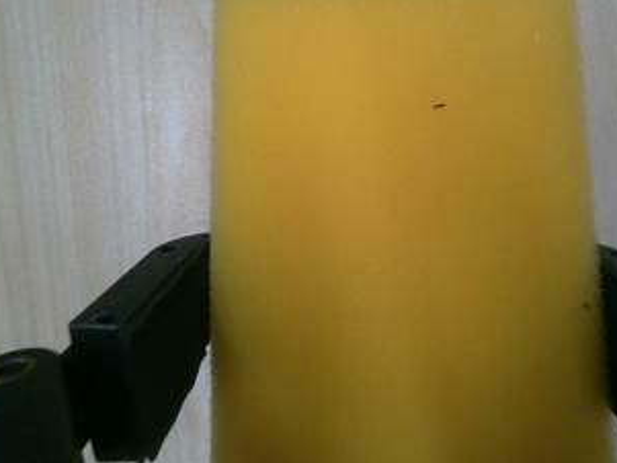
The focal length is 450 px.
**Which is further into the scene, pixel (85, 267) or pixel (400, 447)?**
Pixel (85, 267).

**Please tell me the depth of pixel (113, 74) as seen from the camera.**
About 12.6 centimeters.

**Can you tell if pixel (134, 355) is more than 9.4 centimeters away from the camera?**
No.

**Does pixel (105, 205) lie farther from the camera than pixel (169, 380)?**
Yes.

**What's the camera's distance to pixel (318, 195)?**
About 6.9 centimeters.

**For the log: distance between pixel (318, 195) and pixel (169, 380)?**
About 3.8 centimeters.

